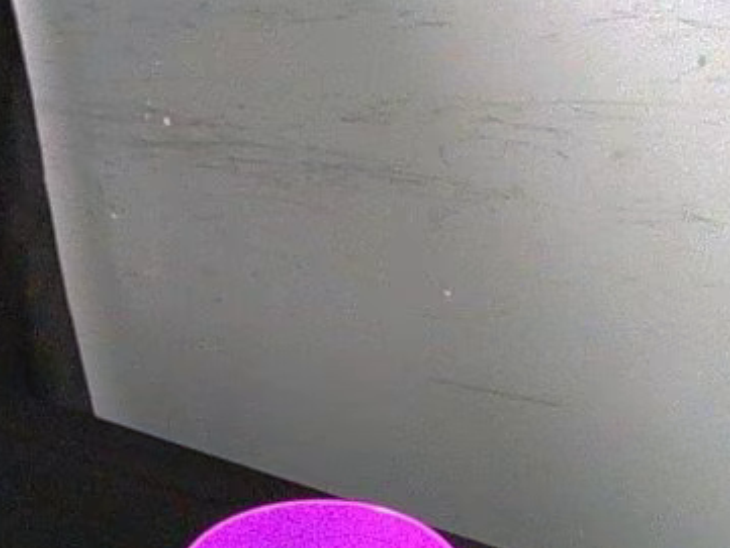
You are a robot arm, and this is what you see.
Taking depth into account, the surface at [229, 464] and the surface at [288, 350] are 32.2 centimeters apart.
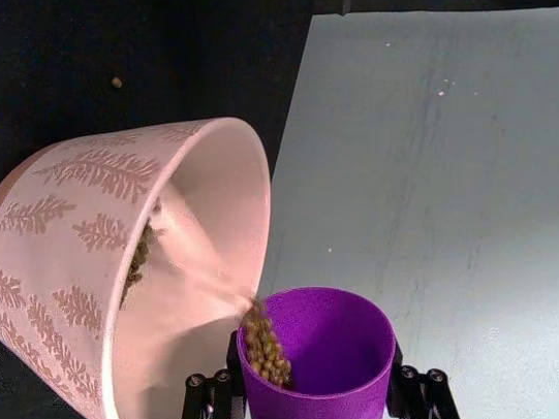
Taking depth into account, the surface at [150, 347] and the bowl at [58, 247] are 9.7 centimeters apart.
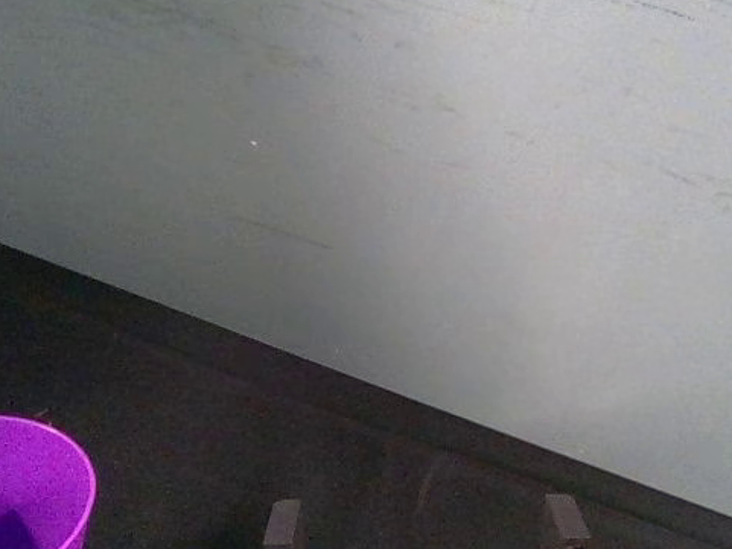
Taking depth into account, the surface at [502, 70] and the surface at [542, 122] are 6.1 centimeters apart.
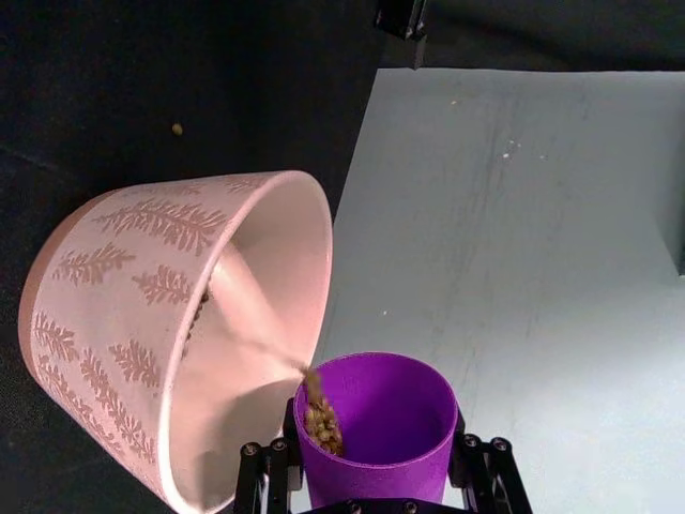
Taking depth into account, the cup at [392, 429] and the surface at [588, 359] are 61.3 centimeters apart.
